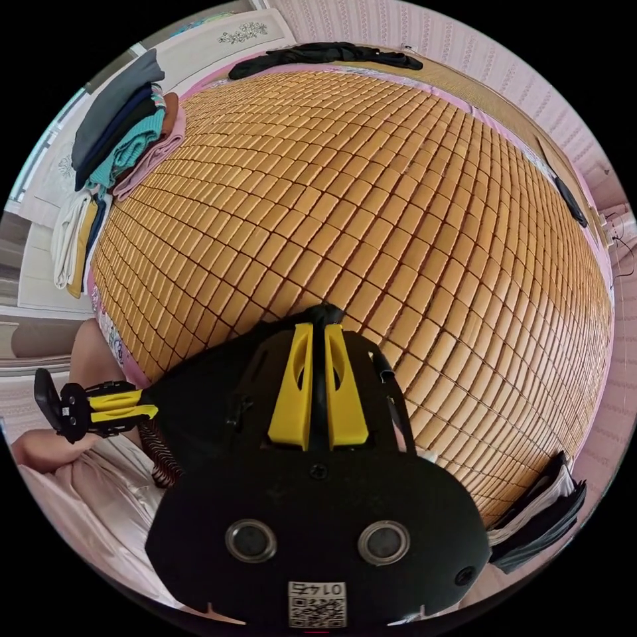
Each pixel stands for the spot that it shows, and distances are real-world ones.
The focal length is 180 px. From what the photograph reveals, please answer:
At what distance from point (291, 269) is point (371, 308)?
103 millimetres

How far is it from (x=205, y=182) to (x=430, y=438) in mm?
525

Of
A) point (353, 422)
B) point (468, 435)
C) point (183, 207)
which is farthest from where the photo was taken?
point (183, 207)

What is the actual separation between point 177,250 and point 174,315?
0.345 ft

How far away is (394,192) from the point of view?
0.654ft

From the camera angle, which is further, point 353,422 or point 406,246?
point 406,246

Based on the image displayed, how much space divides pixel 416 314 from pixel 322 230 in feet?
0.487

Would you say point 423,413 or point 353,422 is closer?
point 353,422

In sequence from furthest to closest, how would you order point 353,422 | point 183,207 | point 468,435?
1. point 183,207
2. point 468,435
3. point 353,422

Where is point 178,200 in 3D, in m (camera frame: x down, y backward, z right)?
(-0.231, -0.238, -0.265)

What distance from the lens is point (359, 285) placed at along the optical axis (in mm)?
202

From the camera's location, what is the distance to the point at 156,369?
224mm

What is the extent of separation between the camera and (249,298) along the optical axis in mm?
214

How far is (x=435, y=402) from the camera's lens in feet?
0.605

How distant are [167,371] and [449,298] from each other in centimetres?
39.7

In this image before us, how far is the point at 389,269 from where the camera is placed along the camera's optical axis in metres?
0.198

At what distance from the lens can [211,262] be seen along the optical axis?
0.727ft

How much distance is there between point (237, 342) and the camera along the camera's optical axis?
0.202m

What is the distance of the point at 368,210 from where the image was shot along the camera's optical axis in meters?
0.205

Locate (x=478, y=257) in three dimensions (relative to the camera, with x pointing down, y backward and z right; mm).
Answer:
(-88, -183, 207)

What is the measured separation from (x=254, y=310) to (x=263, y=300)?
0.017 meters

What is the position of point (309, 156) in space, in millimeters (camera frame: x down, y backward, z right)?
(-258, -217, -17)
